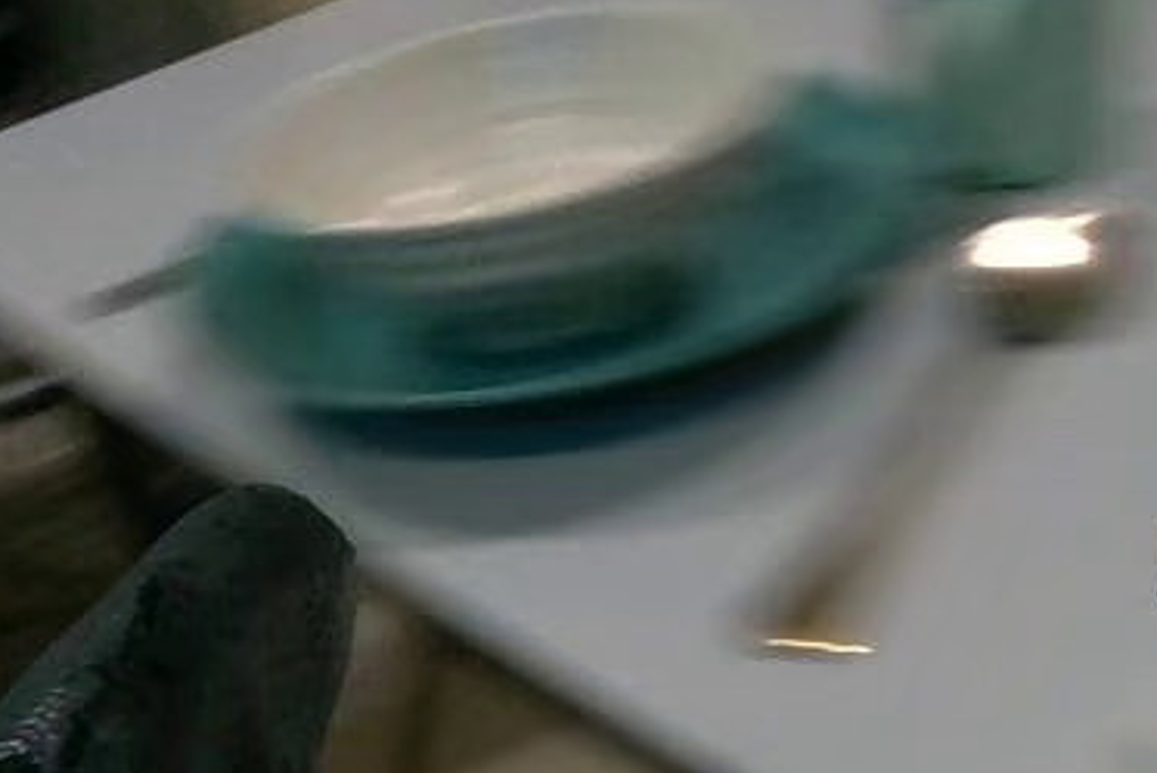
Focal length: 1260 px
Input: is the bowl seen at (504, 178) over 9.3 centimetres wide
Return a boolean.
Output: true
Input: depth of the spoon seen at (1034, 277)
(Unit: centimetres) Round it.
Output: 33 centimetres
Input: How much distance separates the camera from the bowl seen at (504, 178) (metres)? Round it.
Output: 0.38 metres
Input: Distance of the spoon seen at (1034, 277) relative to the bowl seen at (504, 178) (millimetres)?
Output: 158 millimetres
